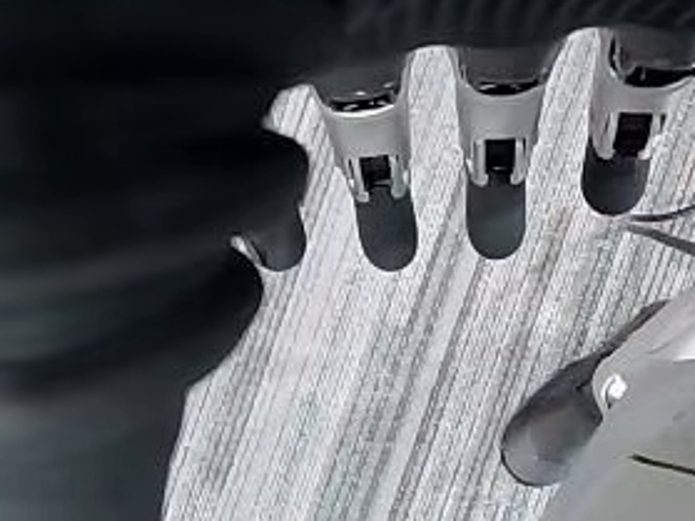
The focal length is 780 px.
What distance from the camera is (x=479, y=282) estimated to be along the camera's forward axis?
0.567m

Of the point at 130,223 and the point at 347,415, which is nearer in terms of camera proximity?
the point at 130,223

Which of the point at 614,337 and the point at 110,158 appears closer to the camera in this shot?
the point at 110,158

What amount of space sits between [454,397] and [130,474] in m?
0.516

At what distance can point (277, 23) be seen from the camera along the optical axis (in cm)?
6.4

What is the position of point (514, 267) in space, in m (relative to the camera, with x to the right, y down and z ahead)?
(0.123, 0.005, 0.567)

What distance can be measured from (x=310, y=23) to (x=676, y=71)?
0.297 ft

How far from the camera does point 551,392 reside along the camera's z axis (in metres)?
0.545

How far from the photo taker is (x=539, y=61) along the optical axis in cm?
14.0

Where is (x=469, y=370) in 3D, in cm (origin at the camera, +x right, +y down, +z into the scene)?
(9.0, 8.1, 56.6)

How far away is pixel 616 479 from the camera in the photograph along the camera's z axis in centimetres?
12.4

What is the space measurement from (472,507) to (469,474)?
2.4 cm

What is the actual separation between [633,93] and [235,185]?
107 mm

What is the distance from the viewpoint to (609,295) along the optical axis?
0.557 meters

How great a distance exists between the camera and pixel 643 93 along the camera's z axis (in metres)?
0.146

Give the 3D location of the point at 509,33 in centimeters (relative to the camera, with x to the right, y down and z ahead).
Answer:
(1.9, -2.6, 9.1)

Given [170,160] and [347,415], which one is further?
[347,415]

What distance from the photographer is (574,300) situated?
22.01 inches

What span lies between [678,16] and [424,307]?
0.478 meters

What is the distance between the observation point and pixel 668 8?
3.79 inches

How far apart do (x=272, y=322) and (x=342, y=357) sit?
5.9cm
